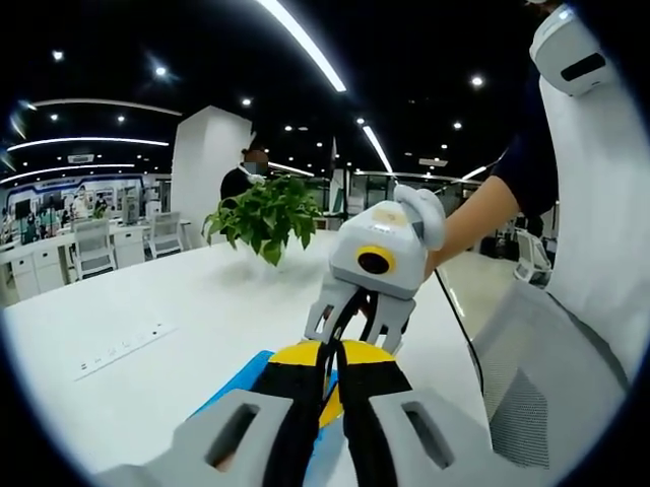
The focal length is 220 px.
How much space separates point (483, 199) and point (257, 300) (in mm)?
530

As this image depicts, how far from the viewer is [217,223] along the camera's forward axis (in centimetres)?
59.7

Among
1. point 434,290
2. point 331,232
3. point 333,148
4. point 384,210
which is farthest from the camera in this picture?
point 333,148

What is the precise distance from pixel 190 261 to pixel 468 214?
97.1 centimetres

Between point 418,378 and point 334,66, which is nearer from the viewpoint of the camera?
point 418,378

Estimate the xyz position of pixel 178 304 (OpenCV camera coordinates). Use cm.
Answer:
(-38.5, 15.5, 43.1)

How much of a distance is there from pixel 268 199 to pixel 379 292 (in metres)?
0.56

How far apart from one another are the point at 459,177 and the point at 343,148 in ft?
10.60

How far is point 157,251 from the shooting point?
2024 mm

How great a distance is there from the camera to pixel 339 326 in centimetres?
17.0

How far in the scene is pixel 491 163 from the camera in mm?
4177

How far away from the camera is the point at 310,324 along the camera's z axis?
0.17 metres

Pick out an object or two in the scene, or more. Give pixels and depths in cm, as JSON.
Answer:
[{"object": "potted plant", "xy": [265, 217], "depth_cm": 57.3}]

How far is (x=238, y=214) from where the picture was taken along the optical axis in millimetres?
612

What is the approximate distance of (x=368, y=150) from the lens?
5061 millimetres

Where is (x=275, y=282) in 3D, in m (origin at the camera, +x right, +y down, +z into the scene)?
(-0.169, 0.121, 0.652)

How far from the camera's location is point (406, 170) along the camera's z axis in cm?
522.8

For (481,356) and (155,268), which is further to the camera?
(155,268)
